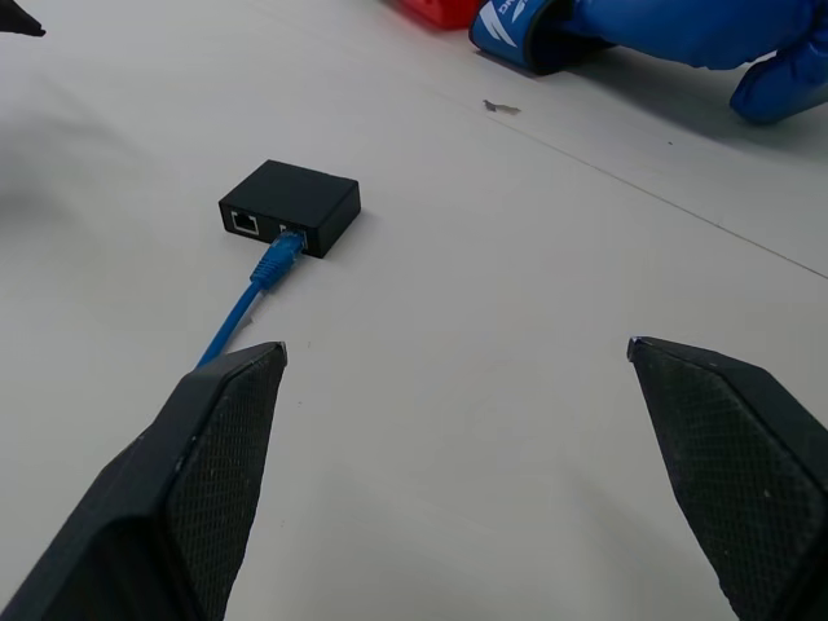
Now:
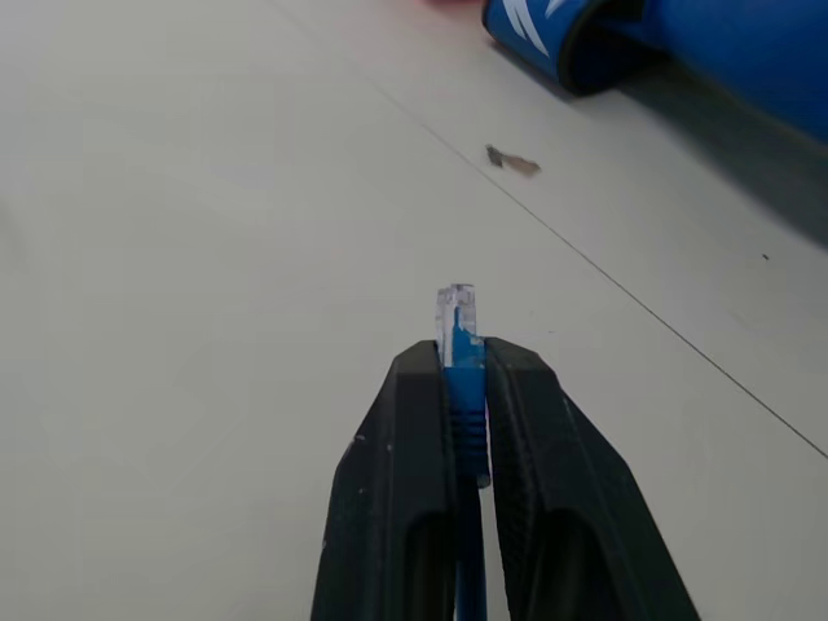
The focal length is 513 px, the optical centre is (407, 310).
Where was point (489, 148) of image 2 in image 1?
[485, 101]
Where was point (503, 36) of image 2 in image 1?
[485, 43]
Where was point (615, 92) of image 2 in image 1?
[566, 72]
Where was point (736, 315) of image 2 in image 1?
[655, 170]
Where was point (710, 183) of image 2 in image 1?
[635, 112]
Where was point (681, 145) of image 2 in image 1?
[613, 95]
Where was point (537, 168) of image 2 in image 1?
[518, 110]
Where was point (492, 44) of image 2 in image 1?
[478, 52]
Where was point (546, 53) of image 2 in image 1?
[515, 45]
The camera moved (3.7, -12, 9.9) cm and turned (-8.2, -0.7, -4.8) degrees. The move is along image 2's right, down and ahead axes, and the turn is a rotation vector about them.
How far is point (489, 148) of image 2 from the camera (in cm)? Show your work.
Same point in image 1: (485, 101)
Lens distortion: small
Corrected for the turn = (485, 101) rotated by (8.2, 0.7, 4.8) degrees = (519, 17)
Parallax in y = 17 - 148 = -131 px
Pixels from centre = 17 - 310 = -293 px
Depth = (focal length × move down - pixels from centre × move ahead) / parallax = (513 × (-12) - (-293) × 9.9) / (-131) = (-6156 - (-2900.7)) / (-131) = -3255.3 / (-131) = 24.8 cm
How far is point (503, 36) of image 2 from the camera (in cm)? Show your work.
Same point in image 1: (485, 43)
Lens distortion: small
Corrected for the turn = (485, 43) rotated by (8.2, 0.7, 4.8) degrees = (526, -50)
Parallax in y = -50 - 36 = -86 px
Pixels from centre = -50 - 310 = -360 px
Depth = (focal length × move down - pixels from centre × move ahead) / parallax = (513 × (-12) - (-360) × 9.9) / (-86) = (-6156 - (-3564)) / (-86) = -2592 / (-86) = 30.1 cm
